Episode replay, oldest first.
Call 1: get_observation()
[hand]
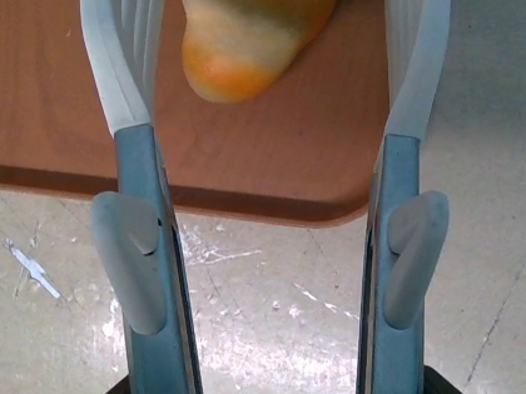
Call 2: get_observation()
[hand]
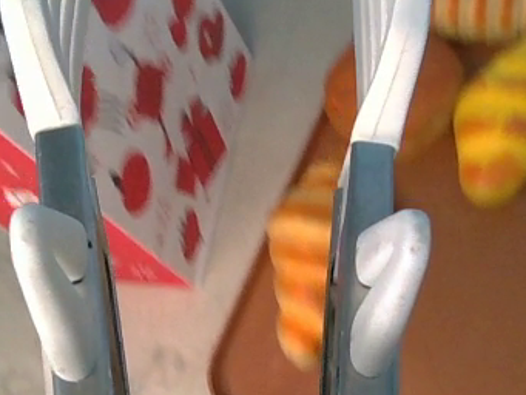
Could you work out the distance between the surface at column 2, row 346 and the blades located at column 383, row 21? Approximately 0.472 m.
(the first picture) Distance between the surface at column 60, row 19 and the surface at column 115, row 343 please Approximately 0.147 m.
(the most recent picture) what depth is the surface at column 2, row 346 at Approximately 0.482 m.
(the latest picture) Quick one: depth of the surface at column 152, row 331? Approximately 0.442 m.
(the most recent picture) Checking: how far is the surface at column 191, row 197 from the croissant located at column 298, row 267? Approximately 0.098 m.
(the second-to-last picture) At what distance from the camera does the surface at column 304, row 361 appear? Approximately 0.213 m.
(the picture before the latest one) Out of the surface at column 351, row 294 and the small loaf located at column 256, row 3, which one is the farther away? The surface at column 351, row 294.
